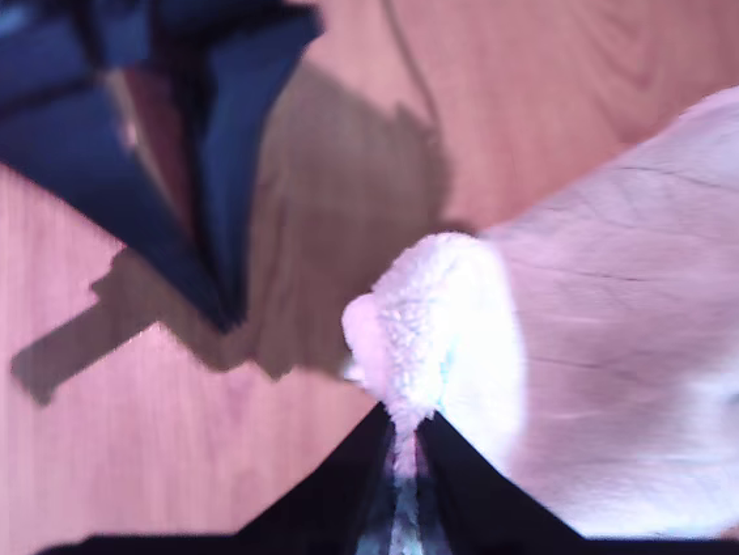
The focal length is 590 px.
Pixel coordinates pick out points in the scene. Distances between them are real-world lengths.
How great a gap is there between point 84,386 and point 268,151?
0.109 meters

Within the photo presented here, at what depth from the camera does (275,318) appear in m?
0.222

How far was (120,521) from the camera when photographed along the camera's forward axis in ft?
0.654

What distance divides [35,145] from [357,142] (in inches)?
5.98

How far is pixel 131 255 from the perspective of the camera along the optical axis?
0.220m

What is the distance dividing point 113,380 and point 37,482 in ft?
0.129

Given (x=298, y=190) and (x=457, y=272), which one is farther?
(x=298, y=190)

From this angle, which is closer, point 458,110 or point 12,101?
point 12,101

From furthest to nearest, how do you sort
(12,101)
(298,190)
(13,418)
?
(298,190), (13,418), (12,101)

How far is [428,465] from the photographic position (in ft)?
0.328

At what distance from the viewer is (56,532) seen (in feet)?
0.643

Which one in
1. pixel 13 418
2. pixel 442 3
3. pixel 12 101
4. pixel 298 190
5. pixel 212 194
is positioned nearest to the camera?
pixel 12 101

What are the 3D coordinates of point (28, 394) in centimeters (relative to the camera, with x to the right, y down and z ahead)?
(-11.5, 4.0, 20.5)

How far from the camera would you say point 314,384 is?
0.219m

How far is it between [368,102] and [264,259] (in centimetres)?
8.0

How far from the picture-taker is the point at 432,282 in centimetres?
14.2

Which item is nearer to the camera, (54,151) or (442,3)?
(54,151)

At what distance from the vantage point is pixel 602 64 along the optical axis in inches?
10.66

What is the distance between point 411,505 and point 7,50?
0.107 metres

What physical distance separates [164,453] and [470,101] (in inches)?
7.28

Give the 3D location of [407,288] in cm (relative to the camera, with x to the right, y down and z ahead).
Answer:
(0.9, 0.3, 14.2)

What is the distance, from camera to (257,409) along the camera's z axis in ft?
0.702

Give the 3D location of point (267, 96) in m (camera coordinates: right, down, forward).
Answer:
(-0.022, -0.040, 0.133)
